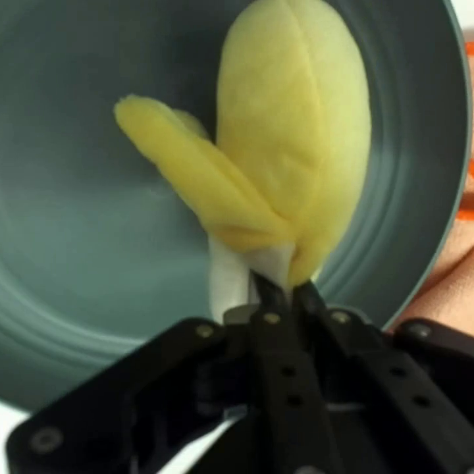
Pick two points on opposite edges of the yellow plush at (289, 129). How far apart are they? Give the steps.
Real size: about 6.3 cm
Edges: (191, 208), (364, 70)
Apparent size = sqrt((364 - 191)^2 + (208 - 70)^2) = 221 px
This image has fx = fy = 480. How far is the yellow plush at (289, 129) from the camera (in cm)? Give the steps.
Depth = focal length * real size / apparent size = 480 * 6.3 / 221 = 13.7 cm
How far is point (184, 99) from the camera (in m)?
0.206
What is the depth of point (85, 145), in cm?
20.8
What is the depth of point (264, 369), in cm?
9.8
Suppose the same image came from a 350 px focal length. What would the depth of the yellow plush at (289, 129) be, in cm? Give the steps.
Depth = focal length * real size / apparent size = 350 * 6.3 / 221 = 10.0 cm
